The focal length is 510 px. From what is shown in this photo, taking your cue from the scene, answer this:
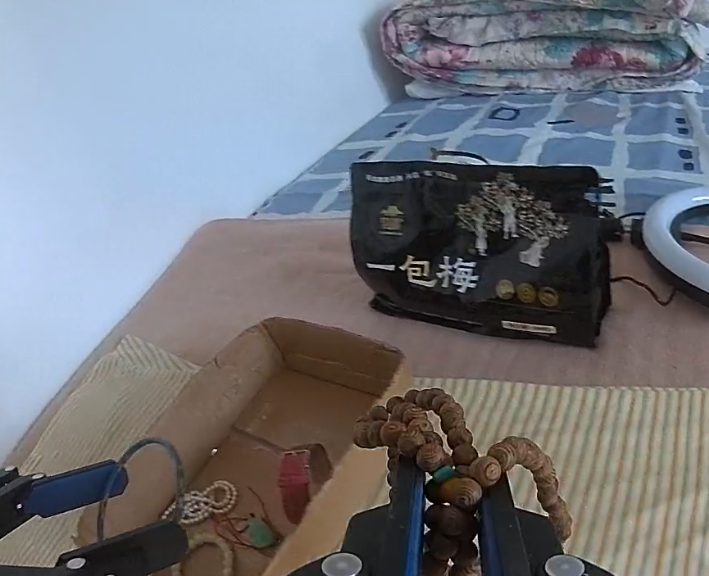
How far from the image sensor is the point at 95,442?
486 mm

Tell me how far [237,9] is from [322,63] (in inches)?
10.33

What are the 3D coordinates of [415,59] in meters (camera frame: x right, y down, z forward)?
(0.125, -0.546, 1.109)

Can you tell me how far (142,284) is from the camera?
2.411ft

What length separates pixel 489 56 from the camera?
40.77 inches

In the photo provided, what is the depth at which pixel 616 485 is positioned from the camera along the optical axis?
0.279m

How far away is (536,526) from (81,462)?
20.83 inches

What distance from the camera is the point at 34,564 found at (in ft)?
1.231

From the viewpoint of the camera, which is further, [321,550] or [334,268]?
[334,268]

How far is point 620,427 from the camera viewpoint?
12.38 inches

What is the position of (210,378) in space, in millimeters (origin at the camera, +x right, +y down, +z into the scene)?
(-129, 76, 429)

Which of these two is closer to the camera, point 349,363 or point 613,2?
point 349,363

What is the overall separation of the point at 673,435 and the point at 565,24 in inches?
37.32

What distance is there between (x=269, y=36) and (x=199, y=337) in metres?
0.621

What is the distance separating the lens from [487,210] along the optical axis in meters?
0.400

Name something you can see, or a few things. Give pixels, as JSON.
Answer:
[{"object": "brown wooden bead strand", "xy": [422, 417]}]

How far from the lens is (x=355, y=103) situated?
1136 millimetres

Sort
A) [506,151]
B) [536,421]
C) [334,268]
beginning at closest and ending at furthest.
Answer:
[536,421]
[334,268]
[506,151]
